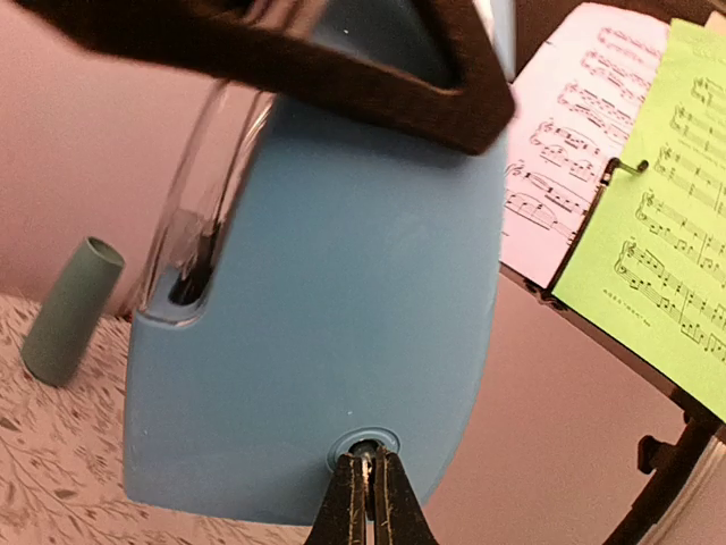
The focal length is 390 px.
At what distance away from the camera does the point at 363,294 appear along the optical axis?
83 mm

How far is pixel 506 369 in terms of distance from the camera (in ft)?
2.047

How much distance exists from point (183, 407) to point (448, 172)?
0.267 feet

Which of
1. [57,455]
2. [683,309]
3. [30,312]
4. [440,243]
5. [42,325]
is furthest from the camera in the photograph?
[30,312]

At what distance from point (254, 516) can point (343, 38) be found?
125mm

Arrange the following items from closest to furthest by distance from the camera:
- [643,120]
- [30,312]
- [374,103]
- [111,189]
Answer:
[374,103] → [643,120] → [30,312] → [111,189]

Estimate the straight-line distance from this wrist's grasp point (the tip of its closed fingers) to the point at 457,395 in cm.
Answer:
3.0

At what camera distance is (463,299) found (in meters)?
0.090

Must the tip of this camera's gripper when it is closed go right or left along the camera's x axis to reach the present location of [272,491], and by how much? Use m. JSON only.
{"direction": "left", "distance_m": 0.027}

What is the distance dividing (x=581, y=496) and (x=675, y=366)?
58.6cm

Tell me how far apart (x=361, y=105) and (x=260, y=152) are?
2.1 centimetres

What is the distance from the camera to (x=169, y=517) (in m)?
0.388

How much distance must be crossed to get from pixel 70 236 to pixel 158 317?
2.469ft

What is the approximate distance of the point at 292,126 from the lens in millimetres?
68

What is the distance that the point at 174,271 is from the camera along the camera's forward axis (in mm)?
77

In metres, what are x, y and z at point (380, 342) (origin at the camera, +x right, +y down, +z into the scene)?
(0.004, 0.016, 0.087)

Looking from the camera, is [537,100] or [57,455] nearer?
[537,100]

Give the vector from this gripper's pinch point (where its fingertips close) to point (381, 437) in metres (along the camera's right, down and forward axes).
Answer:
(0.003, -0.008, 0.002)

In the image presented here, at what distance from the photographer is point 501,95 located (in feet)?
0.217

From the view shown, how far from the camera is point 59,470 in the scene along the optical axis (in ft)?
1.029

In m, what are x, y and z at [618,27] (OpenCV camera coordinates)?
(0.209, -0.199, 0.227)

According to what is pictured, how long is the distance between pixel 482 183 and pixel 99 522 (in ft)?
1.613

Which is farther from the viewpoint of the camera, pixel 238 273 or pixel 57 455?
pixel 57 455

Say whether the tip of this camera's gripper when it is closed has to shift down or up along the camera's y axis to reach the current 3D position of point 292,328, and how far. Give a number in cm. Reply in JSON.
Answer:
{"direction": "up", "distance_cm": 4.0}

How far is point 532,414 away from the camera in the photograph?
59.4 cm

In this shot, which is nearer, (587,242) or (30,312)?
(587,242)

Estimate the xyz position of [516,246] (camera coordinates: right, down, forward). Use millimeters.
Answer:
(71, -11, 173)
